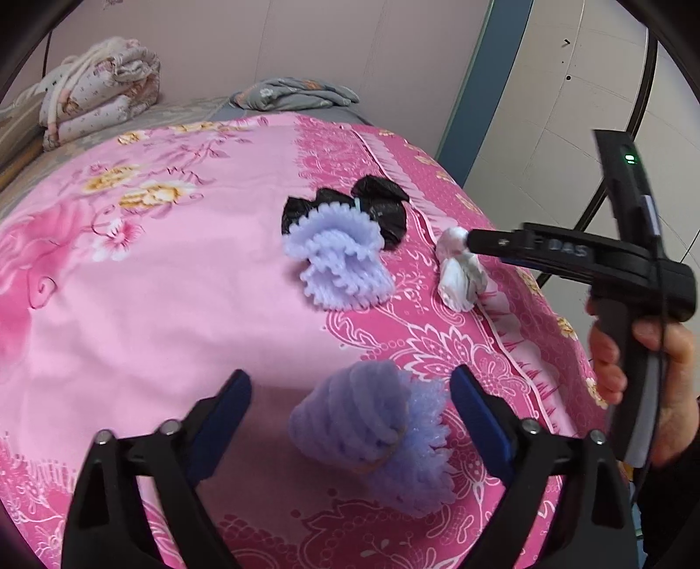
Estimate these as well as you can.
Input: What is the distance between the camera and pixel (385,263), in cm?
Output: around 22.6 cm
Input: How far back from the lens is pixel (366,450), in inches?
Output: around 2.9 in
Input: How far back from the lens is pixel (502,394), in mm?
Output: around 150 mm
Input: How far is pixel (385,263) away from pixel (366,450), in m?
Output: around 0.172 m
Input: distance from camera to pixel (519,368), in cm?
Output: around 17.3 cm
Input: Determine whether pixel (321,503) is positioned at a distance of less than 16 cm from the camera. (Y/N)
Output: Y
